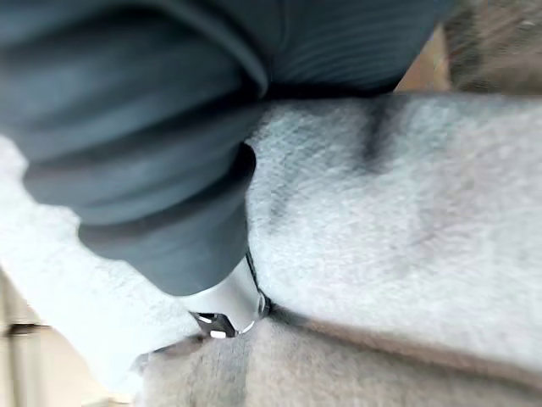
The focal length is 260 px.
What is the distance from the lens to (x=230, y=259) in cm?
8.7

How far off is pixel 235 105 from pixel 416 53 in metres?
0.081

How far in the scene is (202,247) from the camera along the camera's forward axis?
0.254 feet

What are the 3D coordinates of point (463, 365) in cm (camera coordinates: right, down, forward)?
(7.1, 5.4, 9.1)

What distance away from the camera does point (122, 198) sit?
6.1 cm

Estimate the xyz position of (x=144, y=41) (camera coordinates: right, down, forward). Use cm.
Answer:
(-3.4, -4.9, 7.3)

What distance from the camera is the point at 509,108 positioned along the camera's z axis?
0.076 metres

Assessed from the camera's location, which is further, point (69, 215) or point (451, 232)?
point (69, 215)

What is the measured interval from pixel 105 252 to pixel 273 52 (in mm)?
69

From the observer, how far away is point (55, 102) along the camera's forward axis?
6.2 cm

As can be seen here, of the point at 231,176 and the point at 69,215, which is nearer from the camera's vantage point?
the point at 231,176

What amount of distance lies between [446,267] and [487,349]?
0.104 ft

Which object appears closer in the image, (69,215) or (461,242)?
(461,242)

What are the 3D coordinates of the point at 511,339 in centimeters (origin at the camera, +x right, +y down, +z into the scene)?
(7.9, 4.0, 8.1)

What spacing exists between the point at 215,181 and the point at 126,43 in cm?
4.6

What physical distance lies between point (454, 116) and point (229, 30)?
0.254 ft

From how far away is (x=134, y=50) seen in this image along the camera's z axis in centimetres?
7.3

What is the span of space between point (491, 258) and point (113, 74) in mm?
126

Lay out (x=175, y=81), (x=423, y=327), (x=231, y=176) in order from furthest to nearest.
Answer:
(x=423, y=327), (x=231, y=176), (x=175, y=81)

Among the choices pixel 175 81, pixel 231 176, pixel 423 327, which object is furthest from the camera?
pixel 423 327

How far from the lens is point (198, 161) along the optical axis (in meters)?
0.061

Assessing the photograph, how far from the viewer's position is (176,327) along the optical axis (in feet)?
0.363

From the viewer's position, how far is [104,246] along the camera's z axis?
7.0 cm
